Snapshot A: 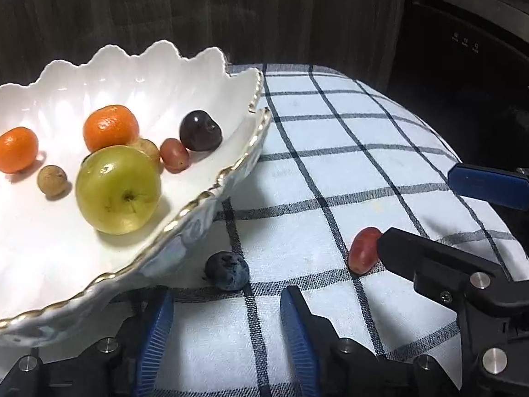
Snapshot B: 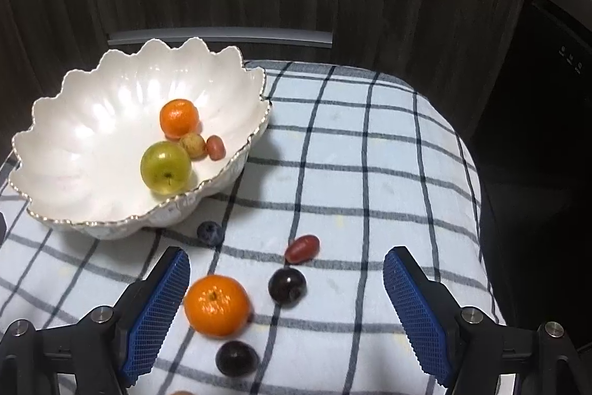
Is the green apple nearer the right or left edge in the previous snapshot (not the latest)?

Left

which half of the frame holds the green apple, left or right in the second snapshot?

Left

